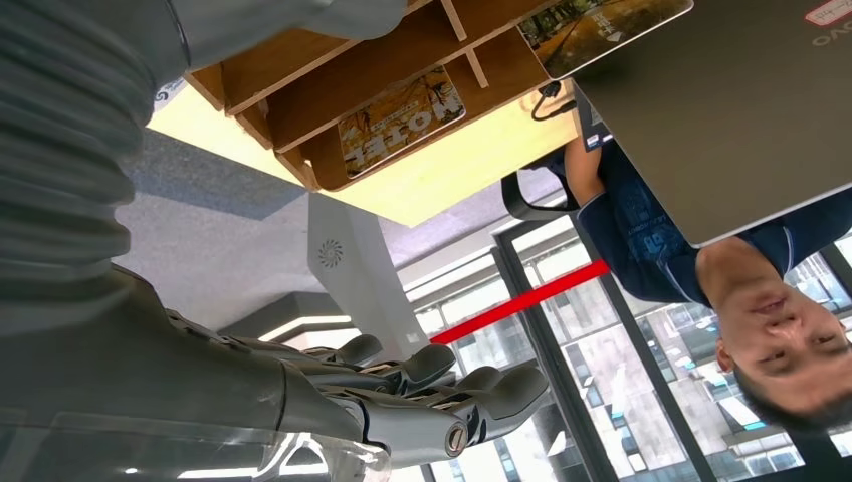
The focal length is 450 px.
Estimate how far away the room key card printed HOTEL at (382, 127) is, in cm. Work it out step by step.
True size ~ 5.4 cm
Edges: (342, 150), (454, 87)
Apparent size = sqrt((454 - 342)**2 + (150 - 87)**2) = 129 px
Depth = focal length * true size / apparent size = 450 * 5.4 / 129 = 18.8 cm
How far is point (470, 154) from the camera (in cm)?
59.2
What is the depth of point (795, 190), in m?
0.29
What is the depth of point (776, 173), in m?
0.30
